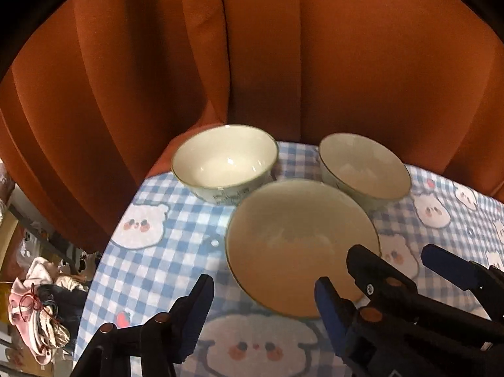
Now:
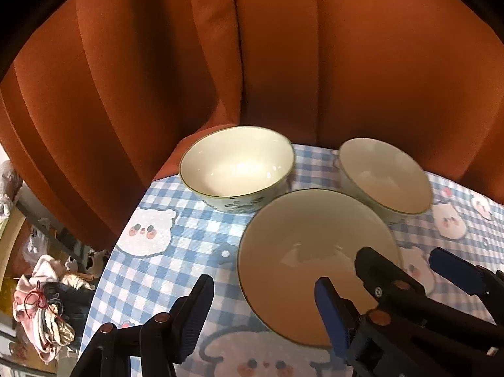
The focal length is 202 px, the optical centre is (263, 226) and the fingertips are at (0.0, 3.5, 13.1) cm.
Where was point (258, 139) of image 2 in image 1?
[244, 137]
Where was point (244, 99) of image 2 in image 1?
[231, 100]
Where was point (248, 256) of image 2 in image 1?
[236, 244]
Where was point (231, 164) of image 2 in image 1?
[219, 160]
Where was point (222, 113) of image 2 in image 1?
[211, 113]
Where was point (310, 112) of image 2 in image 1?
[293, 111]
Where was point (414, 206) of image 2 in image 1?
[392, 195]
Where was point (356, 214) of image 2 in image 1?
[338, 204]
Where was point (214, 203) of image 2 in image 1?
[204, 194]
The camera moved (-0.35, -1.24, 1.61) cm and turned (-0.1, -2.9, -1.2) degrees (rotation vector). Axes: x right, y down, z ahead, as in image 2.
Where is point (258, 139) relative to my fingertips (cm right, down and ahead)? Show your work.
Match in image 1: (244, 137)
Lens distortion: small
Without the rotation = (244, 137) rotated by (0.1, 2.9, 1.2) degrees = (256, 137)
Disparity in x = 256 - 258 = -2 px, too small to triangulate
Depth: about 23.8 cm
Right of the camera: about -0.7 cm
Down from the camera: about -11.0 cm
From the fingertips = (right, down, depth) - fingertips = (-0.7, -11.0, 23.8) - (0.0, 3.5, 13.1) = (-0.7, -14.5, 10.7) cm
Would the fingertips close on that exact spot? no
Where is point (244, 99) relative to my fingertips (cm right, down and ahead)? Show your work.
Match in image 1: (231, 100)
Lens distortion: too large to triangulate
Depth: about 24.9 cm
Right of the camera: about -2.7 cm
Down from the camera: about -18.3 cm
From the fingertips = (right, down, depth) - fingertips = (-2.7, -18.3, 24.9) - (0.0, 3.5, 13.1) = (-2.7, -21.8, 11.8) cm
Would the fingertips close on that exact spot? no
